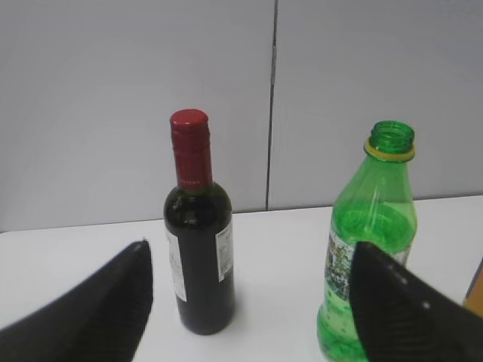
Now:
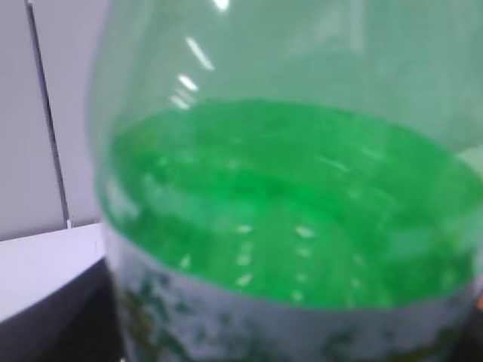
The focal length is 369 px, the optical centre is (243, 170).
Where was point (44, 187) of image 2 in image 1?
[258, 204]
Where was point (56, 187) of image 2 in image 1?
[262, 204]
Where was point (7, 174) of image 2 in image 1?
[244, 197]
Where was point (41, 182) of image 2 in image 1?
[257, 201]
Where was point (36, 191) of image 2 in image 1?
[254, 205]
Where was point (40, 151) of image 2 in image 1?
[259, 188]
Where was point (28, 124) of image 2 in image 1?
[257, 176]
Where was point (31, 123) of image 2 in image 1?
[258, 176]
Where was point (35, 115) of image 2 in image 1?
[260, 173]
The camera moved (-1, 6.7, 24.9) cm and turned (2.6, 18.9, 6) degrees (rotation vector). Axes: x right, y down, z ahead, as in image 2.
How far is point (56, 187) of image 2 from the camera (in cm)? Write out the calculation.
Match in image 1: (262, 204)
Lens distortion: small
With the camera's turn undone = (262, 204) rotated by (-2.6, -18.9, -6) degrees = (142, 227)
Shift in x = 142 - 56 = 86 px
Pixels from centre = 142 - 243 = -101 px
Depth = (focal length * move right - pixels from centre * move ahead) / shift = (369 * (-1) - (-101) * 24.9) / 86 = (-369 - (-2514.9)) / 86 = 2145.9 / 86 = 25.0 cm
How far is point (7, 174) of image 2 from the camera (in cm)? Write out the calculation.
Match in image 1: (244, 197)
Lens distortion: small
With the camera's turn undone = (244, 197) rotated by (-2.6, -18.9, -6) degrees = (122, 222)
Shift in x = 122 - 7 = 115 px
Pixels from centre = 122 - 243 = -121 px
Depth = (focal length * move right - pixels from centre * move ahead) / shift = (369 * (-1) - (-121) * 24.9) / 115 = (-369 - (-3012.9)) / 115 = 2643.9 / 115 = 23.0 cm
